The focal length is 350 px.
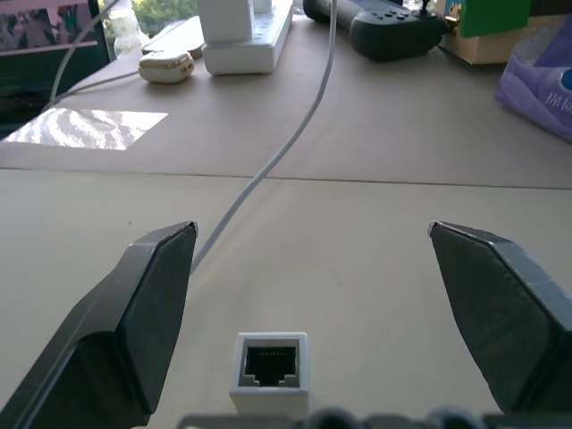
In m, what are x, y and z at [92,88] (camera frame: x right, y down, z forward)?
(-0.211, -0.139, 0.381)

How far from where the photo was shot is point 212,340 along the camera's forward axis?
0.429 ft

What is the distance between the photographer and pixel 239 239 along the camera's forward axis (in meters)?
0.176

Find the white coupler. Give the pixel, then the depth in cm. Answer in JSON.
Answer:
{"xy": [270, 368], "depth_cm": 11.2}

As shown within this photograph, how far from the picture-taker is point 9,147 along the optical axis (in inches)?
11.30

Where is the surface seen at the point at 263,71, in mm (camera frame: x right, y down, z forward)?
(-23, -145, 355)

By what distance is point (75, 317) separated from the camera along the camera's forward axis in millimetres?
61

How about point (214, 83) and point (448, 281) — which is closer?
point (448, 281)

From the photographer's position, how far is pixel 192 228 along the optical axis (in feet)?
0.329

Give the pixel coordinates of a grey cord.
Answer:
(284,150)

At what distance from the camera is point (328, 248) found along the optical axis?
0.166 meters

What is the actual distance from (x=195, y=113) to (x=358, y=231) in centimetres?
19.3

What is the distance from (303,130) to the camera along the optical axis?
9.97 inches

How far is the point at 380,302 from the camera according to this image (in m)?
0.139

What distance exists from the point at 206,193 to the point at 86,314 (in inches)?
5.87

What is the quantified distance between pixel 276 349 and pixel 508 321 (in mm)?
70

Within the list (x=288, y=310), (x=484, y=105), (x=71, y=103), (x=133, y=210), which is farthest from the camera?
(x=71, y=103)

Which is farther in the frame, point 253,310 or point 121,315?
point 253,310

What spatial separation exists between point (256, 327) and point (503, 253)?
3.53 inches
